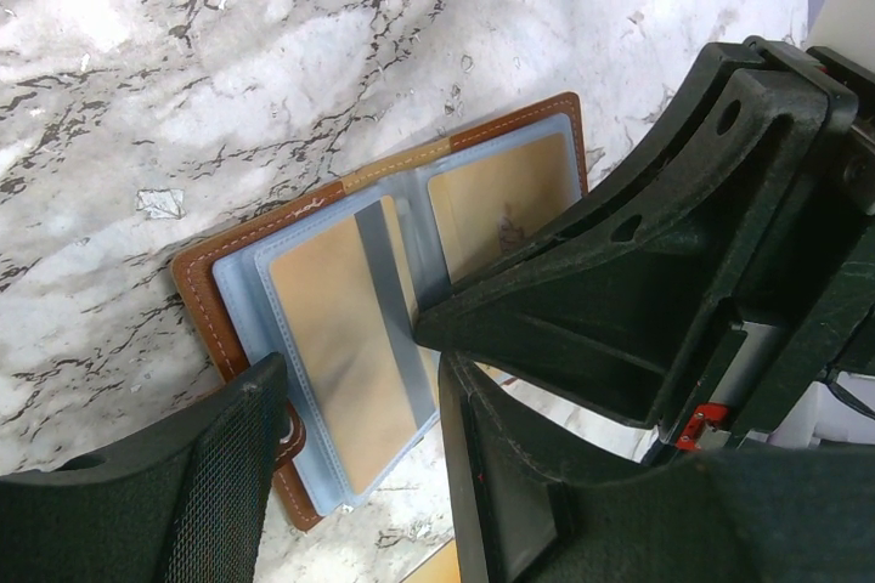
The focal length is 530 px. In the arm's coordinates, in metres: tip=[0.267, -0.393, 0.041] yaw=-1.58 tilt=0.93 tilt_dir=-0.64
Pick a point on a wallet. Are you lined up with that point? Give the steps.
Wallet: pixel (309, 286)
Where the gripper would land if lowered vertically: (329, 350)
Error right in the picture ≈ -0.007 m
Error up in the picture ≈ 0.021 m
Picture right, in the arm's axes = (cos(yaw), sin(yaw)) = (cos(-1.58), sin(-1.58)) = (-0.009, -1.000)
Picture up, in the arm's axes = (-sin(yaw), cos(yaw)) = (1.000, -0.009)
Move = error right × picture right + error up × picture up = -0.007 × (-0.009, -1.000) + 0.021 × (1.000, -0.009) = (0.021, 0.007) m
New position = tip + move = (0.267, -0.393) + (0.021, 0.007) = (0.288, -0.386) m
Length of the move = √(0.021² + 0.007²) = 0.022 m
Lined up (within 0.02 m)? 0.022 ≥ 0.02, so no
